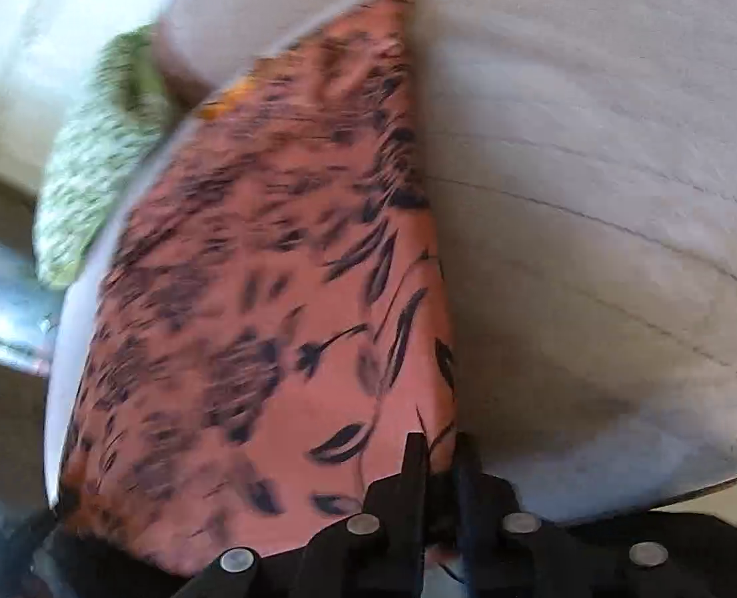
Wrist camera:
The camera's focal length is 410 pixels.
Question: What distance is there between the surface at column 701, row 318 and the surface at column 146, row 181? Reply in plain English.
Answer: Roughly 77 cm.

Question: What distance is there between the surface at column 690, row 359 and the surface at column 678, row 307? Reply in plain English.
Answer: Roughly 2 cm.

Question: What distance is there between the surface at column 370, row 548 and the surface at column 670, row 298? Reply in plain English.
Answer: Roughly 13 cm.

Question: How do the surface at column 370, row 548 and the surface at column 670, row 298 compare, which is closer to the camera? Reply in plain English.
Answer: The surface at column 370, row 548, by the look of it.

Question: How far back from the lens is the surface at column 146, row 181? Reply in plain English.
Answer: 64 cm from the camera.

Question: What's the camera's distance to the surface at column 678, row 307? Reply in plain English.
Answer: That's 12 cm.

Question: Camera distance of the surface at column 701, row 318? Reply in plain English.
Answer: Looks like 11 cm.

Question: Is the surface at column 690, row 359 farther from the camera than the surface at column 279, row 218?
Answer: no

